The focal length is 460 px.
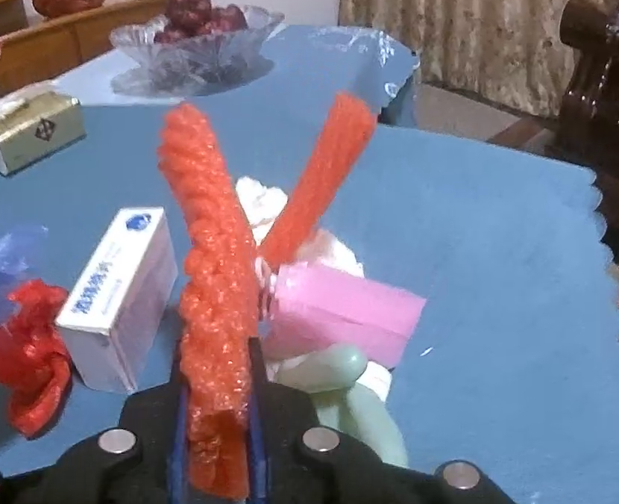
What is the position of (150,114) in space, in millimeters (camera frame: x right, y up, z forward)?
(-199, 177, 542)

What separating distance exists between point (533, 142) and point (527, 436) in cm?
175.1

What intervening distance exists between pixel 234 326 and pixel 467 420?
0.531 ft

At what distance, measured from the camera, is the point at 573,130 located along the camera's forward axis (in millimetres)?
1067

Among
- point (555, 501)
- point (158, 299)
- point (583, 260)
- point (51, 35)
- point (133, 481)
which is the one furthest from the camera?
point (51, 35)

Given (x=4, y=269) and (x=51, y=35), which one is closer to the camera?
(x=4, y=269)

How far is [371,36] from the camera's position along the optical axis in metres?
0.889

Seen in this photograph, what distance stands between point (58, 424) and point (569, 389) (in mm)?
291

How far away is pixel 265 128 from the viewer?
49.0cm

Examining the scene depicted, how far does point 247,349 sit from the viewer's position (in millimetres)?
116

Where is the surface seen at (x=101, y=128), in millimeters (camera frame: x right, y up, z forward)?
(-257, 157, 519)

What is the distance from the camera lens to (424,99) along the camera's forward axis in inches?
79.75

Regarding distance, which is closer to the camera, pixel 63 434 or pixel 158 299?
pixel 63 434

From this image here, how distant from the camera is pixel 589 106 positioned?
1011 millimetres

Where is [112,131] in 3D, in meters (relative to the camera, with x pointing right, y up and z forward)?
(-0.239, 0.150, 0.513)

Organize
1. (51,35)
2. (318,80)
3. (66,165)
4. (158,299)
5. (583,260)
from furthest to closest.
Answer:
(51,35) > (318,80) > (66,165) > (583,260) > (158,299)

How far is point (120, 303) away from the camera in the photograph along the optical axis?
21.1 centimetres

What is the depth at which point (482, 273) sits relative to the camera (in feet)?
1.019

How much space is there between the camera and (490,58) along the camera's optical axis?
1.942m

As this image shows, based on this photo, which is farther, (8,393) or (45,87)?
(45,87)

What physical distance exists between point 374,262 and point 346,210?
0.064 meters

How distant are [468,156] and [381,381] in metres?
0.282

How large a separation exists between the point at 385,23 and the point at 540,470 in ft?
8.038
